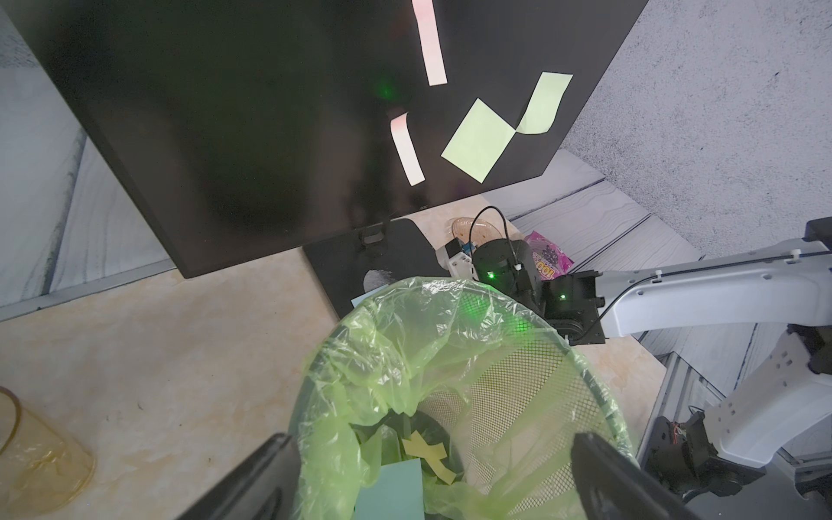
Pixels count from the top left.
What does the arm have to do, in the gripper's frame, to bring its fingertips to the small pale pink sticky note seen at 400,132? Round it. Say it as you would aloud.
Left by two centimetres, up by seven centimetres, forward by twenty-seven centimetres
